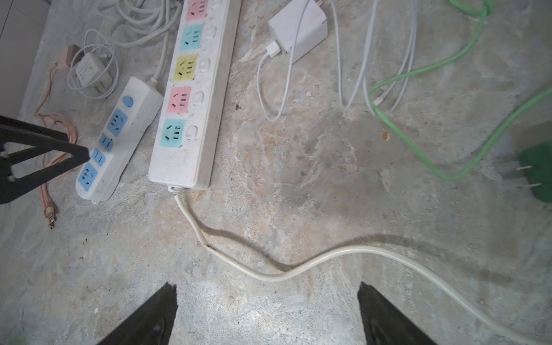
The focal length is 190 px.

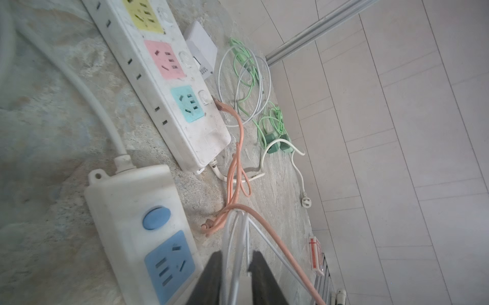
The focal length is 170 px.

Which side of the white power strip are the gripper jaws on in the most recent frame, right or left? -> Right.
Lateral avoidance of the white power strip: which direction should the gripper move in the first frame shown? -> Right.
